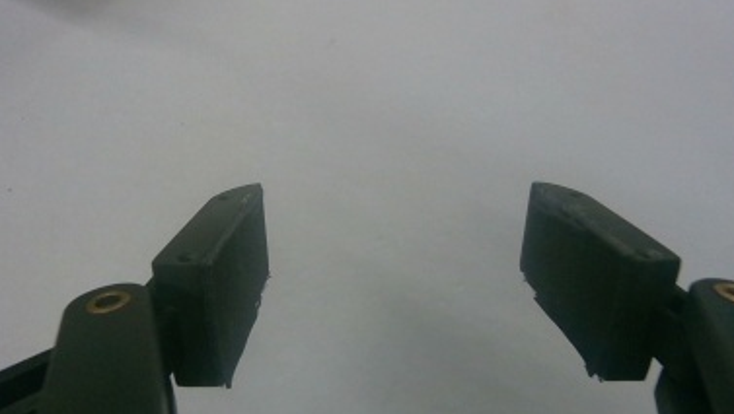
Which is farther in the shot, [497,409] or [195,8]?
[195,8]

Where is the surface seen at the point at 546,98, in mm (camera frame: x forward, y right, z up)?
(198, 83, 51)

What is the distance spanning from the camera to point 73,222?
16.1 cm

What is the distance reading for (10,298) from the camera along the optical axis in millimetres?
146

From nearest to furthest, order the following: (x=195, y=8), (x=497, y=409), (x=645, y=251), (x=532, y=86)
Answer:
(x=645, y=251)
(x=497, y=409)
(x=532, y=86)
(x=195, y=8)

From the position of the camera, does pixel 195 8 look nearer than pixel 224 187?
No

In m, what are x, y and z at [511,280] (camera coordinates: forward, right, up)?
(0.153, 0.052, -0.027)

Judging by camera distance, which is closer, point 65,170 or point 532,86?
point 65,170

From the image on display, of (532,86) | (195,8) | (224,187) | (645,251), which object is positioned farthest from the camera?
(195,8)

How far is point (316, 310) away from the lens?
0.15 meters

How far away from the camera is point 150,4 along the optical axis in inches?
8.89

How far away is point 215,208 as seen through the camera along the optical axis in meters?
0.09

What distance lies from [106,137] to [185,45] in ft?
0.20

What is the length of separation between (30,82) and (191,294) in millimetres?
195

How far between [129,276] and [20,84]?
121 millimetres

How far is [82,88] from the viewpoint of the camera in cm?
19.5

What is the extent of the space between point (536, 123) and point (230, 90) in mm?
140

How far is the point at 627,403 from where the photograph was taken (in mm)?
134

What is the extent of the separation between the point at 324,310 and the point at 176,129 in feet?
0.34

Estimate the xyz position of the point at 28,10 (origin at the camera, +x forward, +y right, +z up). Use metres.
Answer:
(0.222, -0.178, 0.103)

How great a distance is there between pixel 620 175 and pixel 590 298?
0.397 feet

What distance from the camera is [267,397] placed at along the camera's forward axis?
0.13 m

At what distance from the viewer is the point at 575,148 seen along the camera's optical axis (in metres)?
0.18
